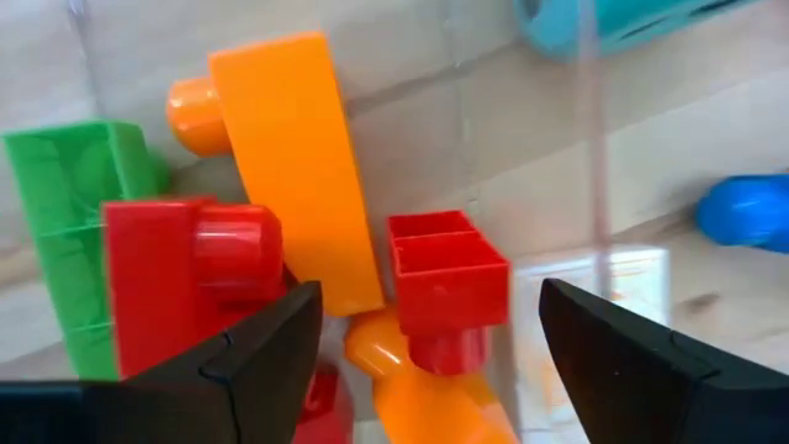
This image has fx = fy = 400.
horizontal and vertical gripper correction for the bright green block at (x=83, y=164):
11.3 cm to the left / 3.0 cm up
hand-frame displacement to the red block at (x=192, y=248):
6.4 cm to the left / 1.4 cm up / 0.1 cm back
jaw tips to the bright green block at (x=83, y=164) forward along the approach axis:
3.1 cm
